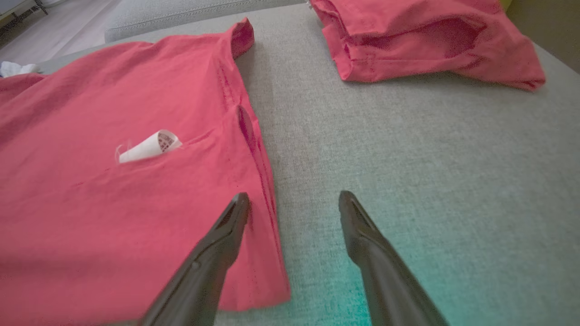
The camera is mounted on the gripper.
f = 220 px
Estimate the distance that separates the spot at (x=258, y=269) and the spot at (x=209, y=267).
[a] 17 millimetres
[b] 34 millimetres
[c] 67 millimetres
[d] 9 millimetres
b
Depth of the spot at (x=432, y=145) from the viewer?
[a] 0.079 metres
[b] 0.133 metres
b
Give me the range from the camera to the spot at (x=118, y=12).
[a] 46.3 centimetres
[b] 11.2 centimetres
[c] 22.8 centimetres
a
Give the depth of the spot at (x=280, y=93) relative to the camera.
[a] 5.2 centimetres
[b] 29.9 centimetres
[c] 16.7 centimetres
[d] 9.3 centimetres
c
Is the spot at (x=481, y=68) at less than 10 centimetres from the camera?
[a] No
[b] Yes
a
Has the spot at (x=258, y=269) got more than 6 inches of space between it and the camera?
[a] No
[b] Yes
a
